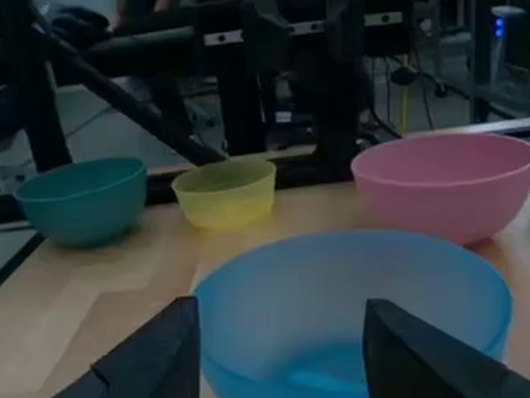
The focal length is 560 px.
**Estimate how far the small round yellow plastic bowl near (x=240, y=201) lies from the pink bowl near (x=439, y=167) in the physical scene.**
around 19.8 cm

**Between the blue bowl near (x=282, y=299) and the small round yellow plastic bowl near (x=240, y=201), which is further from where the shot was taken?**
the small round yellow plastic bowl

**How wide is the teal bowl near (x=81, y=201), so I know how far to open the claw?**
around 12.8 cm

